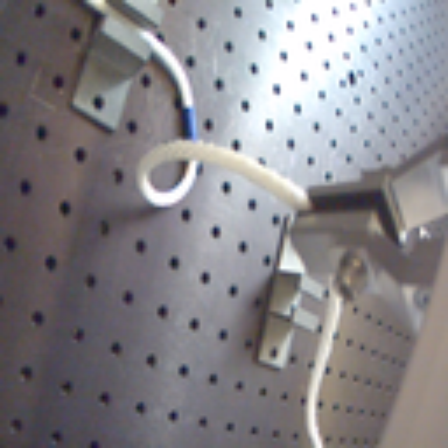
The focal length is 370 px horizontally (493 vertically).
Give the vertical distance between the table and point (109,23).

Relative to the table, the height of point (109,23) is 3 cm.

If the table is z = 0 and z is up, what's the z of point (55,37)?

Point (55,37) is 0 cm above the table.

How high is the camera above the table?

The camera is 21 cm above the table.

